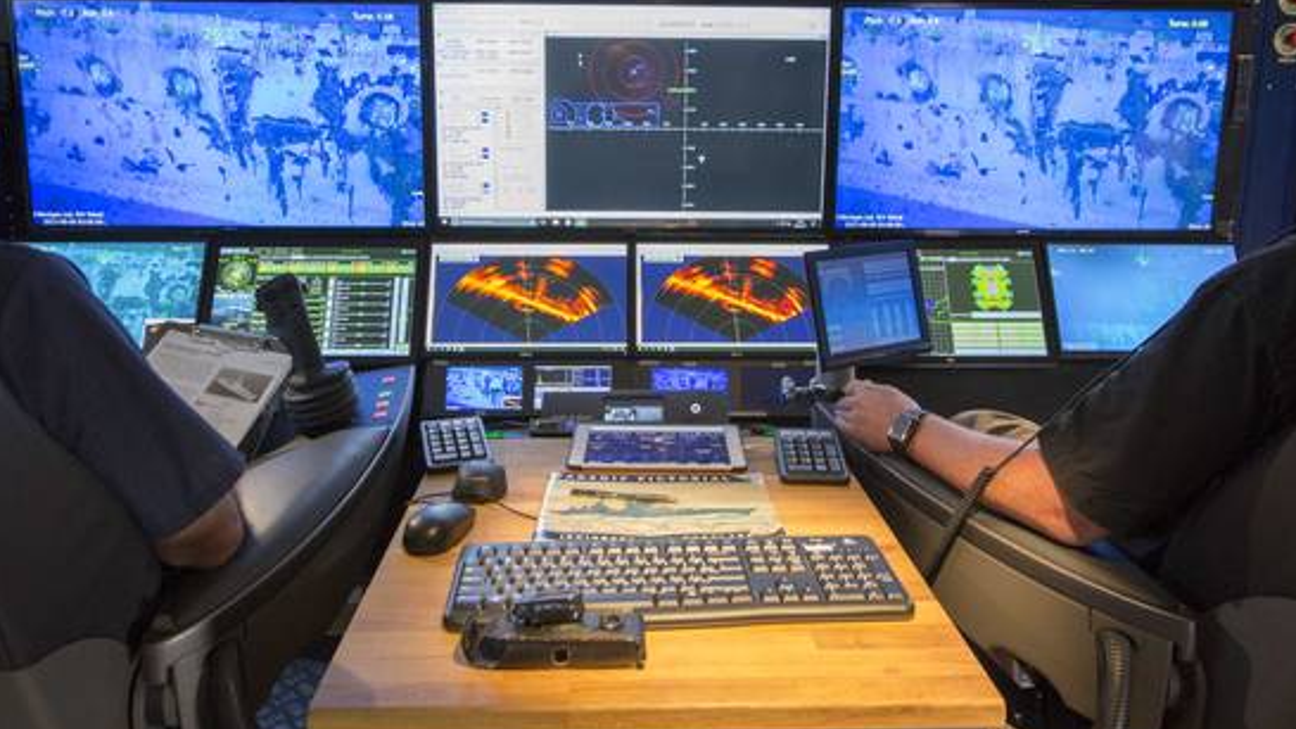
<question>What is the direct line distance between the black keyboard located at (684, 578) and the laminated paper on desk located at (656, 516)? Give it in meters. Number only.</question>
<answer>0.17</answer>
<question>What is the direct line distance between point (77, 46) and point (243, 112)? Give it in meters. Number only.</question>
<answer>0.26</answer>
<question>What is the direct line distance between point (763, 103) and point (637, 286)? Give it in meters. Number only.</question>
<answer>0.34</answer>
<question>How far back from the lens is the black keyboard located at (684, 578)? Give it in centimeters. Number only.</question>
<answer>102</answer>
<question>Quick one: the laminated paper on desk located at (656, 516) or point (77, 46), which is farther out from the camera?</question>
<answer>point (77, 46)</answer>
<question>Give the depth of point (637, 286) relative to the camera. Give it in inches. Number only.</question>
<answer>63</answer>
